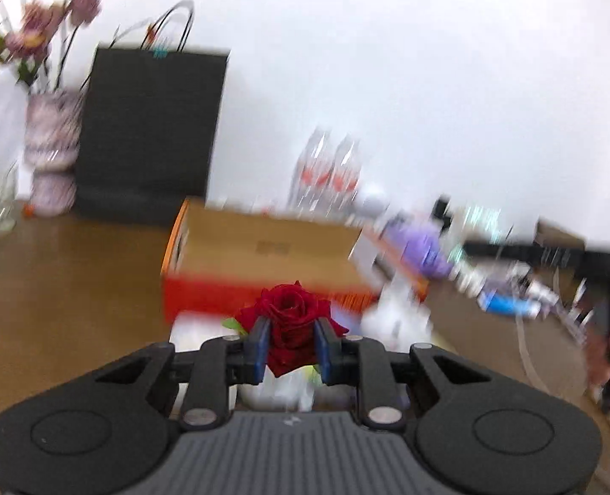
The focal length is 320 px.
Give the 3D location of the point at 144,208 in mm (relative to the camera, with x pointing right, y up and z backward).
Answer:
(-282, 68, -505)

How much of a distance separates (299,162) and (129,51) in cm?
40.5

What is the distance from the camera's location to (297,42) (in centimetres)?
54.7

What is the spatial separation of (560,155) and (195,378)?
4.158 feet

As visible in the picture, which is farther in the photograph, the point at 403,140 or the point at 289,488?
the point at 403,140

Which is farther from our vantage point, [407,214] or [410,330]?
[407,214]

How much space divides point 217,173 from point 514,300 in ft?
2.243

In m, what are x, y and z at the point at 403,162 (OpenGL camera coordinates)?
(0.235, 0.202, -0.715)

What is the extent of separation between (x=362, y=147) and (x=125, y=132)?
490 millimetres

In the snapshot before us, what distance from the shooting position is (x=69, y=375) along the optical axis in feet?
0.706

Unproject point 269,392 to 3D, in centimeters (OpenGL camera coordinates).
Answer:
(-3.0, -12.8, -25.9)

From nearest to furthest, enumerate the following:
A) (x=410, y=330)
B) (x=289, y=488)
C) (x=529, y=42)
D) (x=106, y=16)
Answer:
(x=289, y=488) → (x=410, y=330) → (x=106, y=16) → (x=529, y=42)

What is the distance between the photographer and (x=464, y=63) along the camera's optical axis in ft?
2.072

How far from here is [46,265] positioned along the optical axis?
33.8cm

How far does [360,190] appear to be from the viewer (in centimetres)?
67.3

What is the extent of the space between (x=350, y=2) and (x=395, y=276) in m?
0.571

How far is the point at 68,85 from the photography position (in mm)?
457

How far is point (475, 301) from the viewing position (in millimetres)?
566

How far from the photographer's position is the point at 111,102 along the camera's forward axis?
42.0 cm

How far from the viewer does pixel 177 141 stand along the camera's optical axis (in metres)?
0.475

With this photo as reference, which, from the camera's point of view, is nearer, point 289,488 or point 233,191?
point 289,488

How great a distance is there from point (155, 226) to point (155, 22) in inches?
16.27

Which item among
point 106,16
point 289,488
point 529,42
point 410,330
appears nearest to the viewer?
point 289,488
